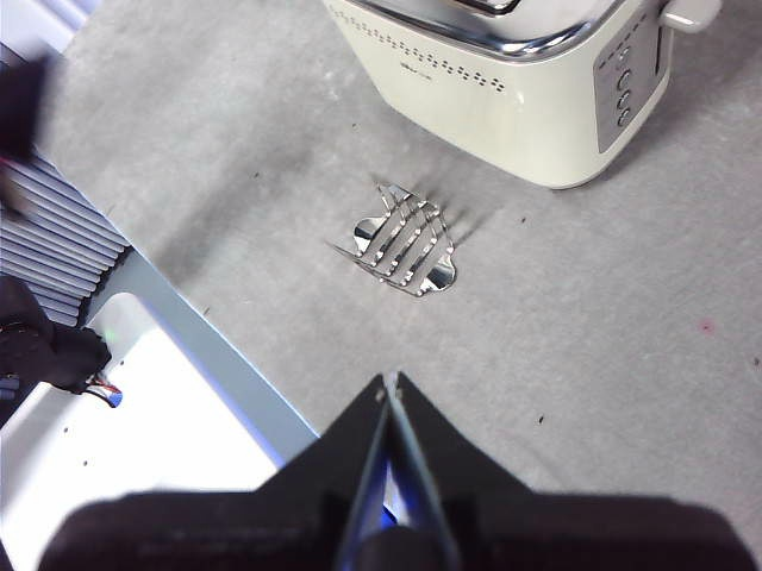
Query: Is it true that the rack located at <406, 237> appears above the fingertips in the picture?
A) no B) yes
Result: B) yes
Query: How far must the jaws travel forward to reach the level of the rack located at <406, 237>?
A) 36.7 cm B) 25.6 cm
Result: A) 36.7 cm
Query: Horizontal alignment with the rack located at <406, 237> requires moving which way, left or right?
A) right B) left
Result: A) right
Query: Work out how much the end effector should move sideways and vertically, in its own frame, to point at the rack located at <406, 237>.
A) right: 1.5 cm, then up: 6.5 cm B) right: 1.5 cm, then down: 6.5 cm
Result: B) right: 1.5 cm, then down: 6.5 cm
